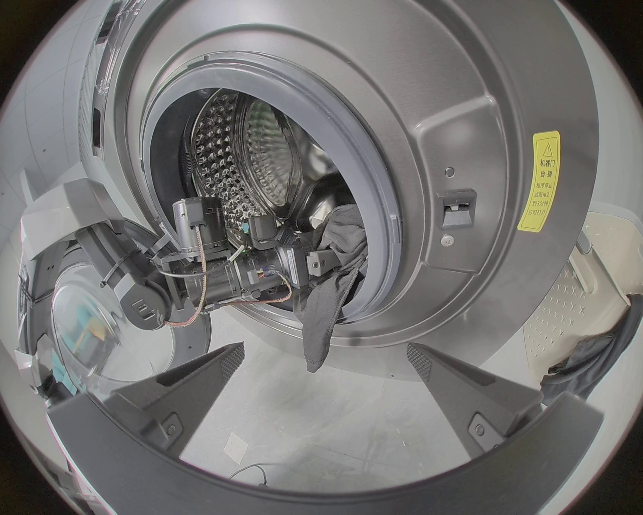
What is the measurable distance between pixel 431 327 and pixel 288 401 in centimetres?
49.8

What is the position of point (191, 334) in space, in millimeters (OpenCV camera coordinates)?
(-276, 163, 293)

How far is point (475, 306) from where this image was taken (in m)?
0.113

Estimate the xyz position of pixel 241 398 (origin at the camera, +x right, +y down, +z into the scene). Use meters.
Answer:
(-0.279, 0.489, 0.465)

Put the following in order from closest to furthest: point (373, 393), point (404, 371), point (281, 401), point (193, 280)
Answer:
point (193, 280) → point (404, 371) → point (373, 393) → point (281, 401)

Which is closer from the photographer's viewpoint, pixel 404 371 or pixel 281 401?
pixel 404 371

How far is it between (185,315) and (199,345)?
9.0 centimetres

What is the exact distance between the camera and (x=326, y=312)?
0.201m

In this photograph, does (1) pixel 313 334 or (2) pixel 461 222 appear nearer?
(2) pixel 461 222

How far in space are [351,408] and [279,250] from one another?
0.450m

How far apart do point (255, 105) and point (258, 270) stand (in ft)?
1.328

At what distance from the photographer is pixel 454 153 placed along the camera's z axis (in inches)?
2.46

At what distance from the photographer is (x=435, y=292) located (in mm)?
129

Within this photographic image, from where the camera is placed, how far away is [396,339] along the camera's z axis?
0.658ft

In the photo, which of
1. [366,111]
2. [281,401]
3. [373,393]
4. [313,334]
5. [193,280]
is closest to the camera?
[366,111]

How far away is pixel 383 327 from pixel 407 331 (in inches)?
1.15

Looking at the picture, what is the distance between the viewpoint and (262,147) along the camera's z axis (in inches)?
15.50

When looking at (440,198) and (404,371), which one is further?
(404,371)

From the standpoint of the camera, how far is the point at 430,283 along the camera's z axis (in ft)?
0.408

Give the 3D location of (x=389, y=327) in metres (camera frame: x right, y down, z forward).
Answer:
(0.082, 0.086, 0.196)

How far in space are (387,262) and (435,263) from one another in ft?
0.114

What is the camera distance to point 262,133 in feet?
1.208

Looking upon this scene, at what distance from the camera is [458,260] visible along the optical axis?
100 mm
